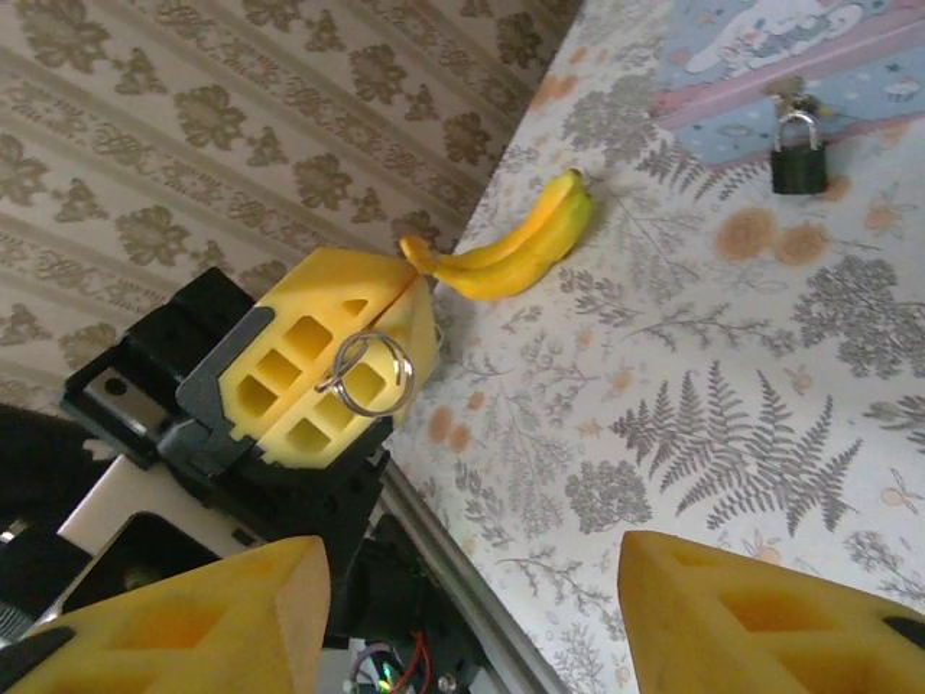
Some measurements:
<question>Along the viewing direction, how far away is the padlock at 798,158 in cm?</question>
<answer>34.4 cm</answer>
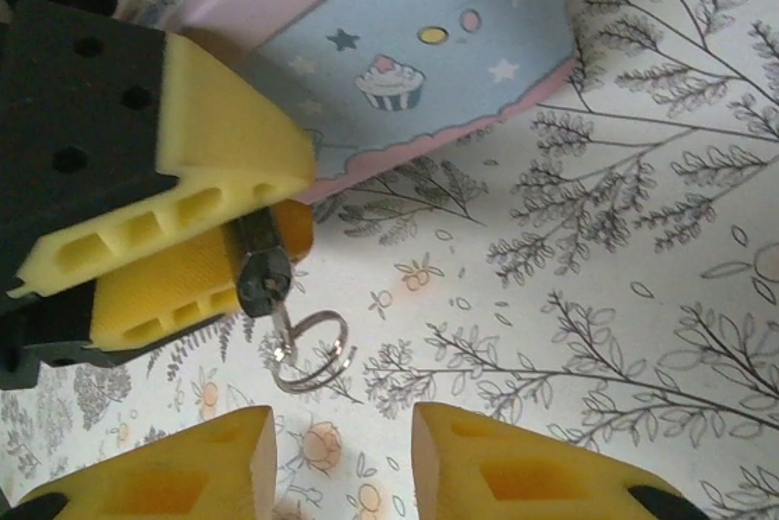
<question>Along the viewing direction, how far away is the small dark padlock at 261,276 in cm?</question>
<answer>12.4 cm</answer>
